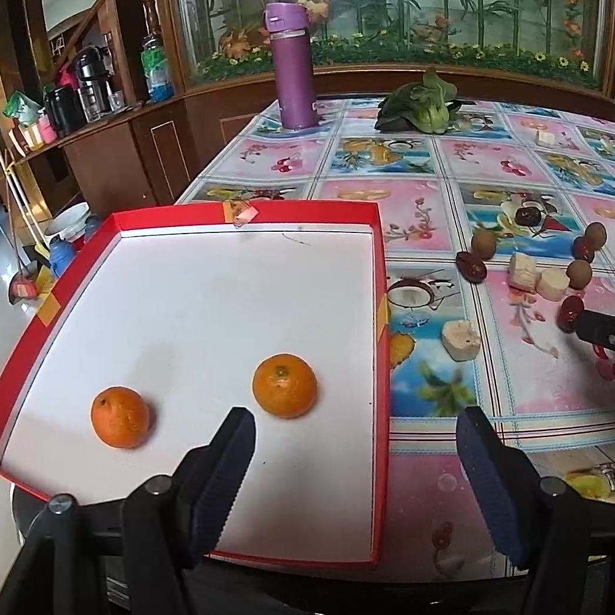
Input: Nearer to camera: the purple flask at <287, 20>, or the small orange tangerine at <284, 381>?
Output: the small orange tangerine
Input: Is the small orange tangerine at <284, 381> small enough across to fit a 7 cm opening?
Output: yes
Input: Give the depth of the red-rimmed white box relative to the camera.
Output: ~24.5 cm
